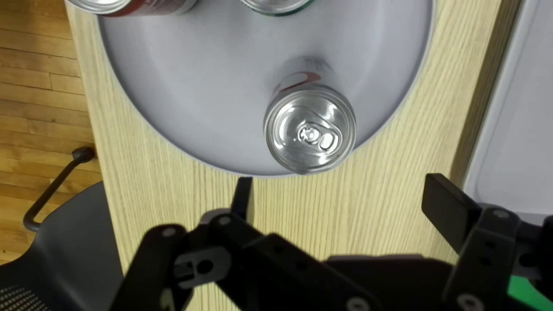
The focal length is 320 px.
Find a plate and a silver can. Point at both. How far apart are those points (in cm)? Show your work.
Plate: pixel (196, 61), depth: about 27.4 cm
Silver can: pixel (309, 125), depth: about 18.2 cm
Gap in the image plane: about 11.0 cm
Depth gap = 27.4 - 18.2 = 9.2 cm
Total distance = sqrt(gap in the image plane^2 + depth gap^2) = sqrt(11.0^2 + 9.2^2) = 14.3 cm
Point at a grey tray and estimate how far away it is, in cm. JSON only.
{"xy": [510, 175], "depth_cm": 30.2}
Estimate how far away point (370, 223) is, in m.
0.337
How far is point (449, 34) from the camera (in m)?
0.258
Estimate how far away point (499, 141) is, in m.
0.289
